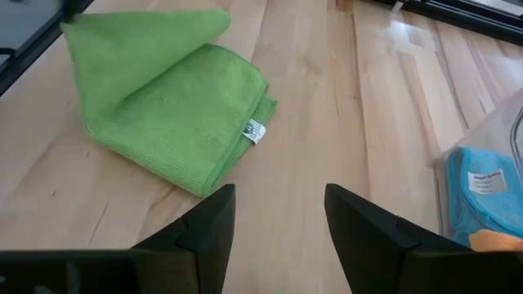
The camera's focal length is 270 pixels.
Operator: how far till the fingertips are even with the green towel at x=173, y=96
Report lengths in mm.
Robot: 155 mm.
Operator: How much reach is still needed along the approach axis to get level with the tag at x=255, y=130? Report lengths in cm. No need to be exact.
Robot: 15 cm.
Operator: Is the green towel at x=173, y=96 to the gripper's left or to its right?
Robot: Left.
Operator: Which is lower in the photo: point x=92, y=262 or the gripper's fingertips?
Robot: Point x=92, y=262.
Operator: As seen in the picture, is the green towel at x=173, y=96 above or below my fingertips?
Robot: Above.
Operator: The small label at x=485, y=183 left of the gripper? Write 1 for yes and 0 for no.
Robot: 0
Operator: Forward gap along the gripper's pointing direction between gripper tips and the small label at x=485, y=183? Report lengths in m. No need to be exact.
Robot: 0.12 m.
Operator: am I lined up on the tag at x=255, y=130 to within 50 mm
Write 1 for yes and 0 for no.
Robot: 1
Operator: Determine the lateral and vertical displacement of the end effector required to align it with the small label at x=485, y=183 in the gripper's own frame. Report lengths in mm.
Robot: Right: 201 mm / down: 60 mm.
